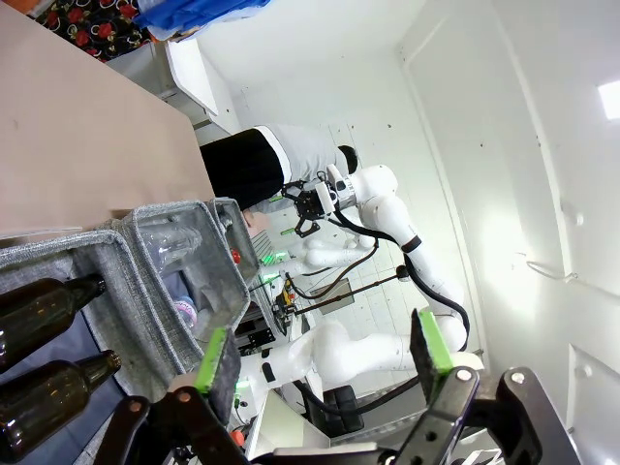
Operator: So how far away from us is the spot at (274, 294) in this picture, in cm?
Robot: roughly 225.8 cm
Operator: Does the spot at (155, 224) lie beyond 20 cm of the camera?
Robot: yes
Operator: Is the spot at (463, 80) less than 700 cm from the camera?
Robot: yes
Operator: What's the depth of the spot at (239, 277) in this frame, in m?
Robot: roughly 0.674 m
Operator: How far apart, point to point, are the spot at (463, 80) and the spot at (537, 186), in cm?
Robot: roughly 124.9 cm
